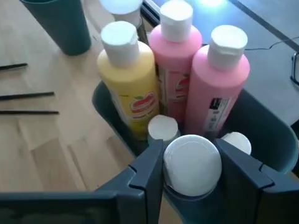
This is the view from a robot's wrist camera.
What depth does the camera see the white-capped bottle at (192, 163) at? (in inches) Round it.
3
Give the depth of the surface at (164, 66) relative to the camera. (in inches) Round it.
7
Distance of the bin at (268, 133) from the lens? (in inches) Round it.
8
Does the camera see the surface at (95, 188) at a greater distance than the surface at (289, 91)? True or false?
False
